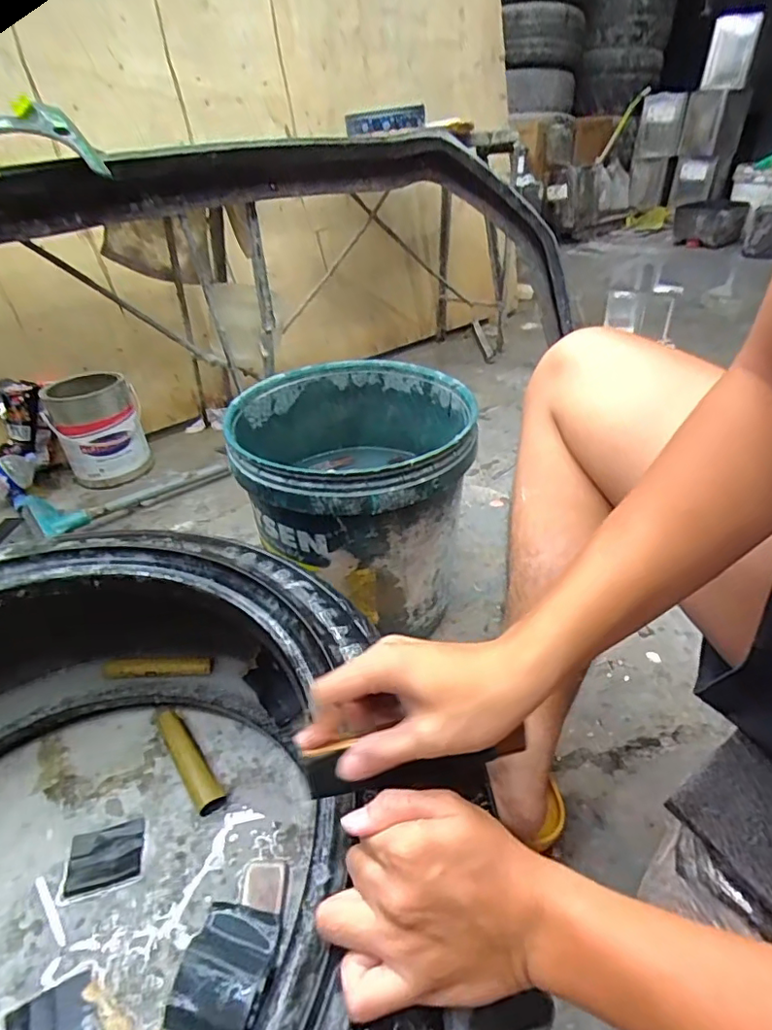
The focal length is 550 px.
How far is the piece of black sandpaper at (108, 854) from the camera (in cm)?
56.6
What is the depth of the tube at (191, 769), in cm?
64.2
